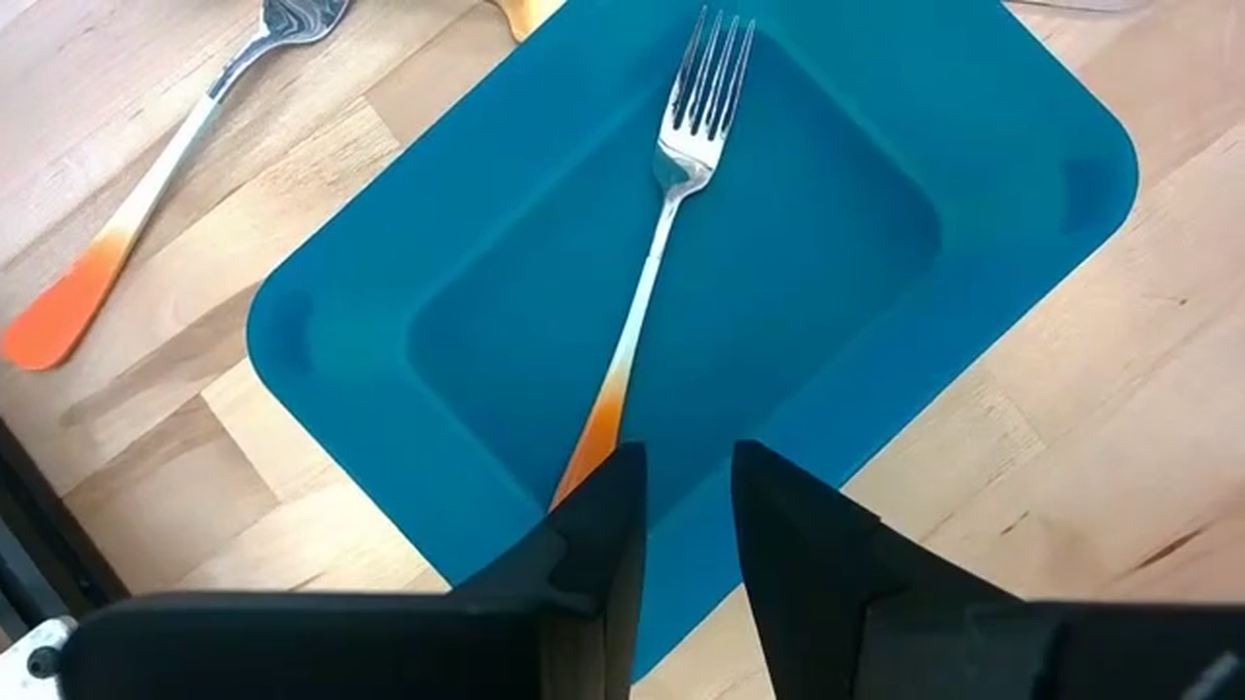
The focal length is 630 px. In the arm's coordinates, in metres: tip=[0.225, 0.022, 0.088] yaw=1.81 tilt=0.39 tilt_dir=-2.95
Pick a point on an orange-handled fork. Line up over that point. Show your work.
Orange-handled fork: at (672, 214)
Where the gripper would land: (654, 427)
Offset right in the image ~ 0.006 m
Offset up in the image ~ 0.071 m
Image right, in the arm's axes = (cos(yaw), sin(yaw)) = (cos(1.81), sin(1.81)) = (-0.237, 0.972)
Image up, in the arm's axes = (-sin(yaw), cos(yaw)) = (-0.972, -0.237)
Move = offset right * image right + offset up * image up = 0.006 * (-0.237, 0.972) + 0.071 * (-0.972, -0.237) = (-0.070, -0.011) m
New position = tip + move = (0.225, 0.022) + (-0.070, -0.011) = (0.155, 0.011) m
Distance to move = sqrt((-0.070)**2 + (-0.011)**2) = 0.071 m
Lined up before the move (within 0.02 m)? 0.071 >= 0.02, so no
